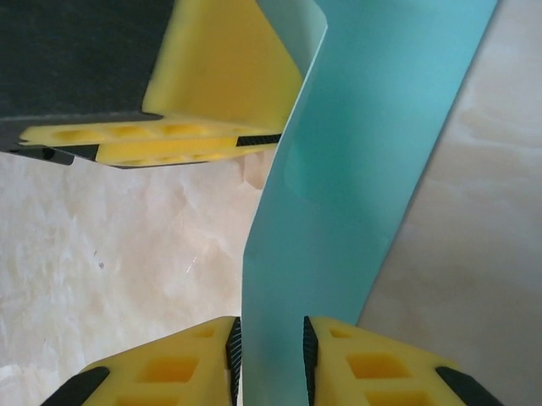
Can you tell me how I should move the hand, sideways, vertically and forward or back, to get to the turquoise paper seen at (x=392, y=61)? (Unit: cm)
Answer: 3.8 centimeters right, 6.8 centimeters up, 4.5 centimeters forward
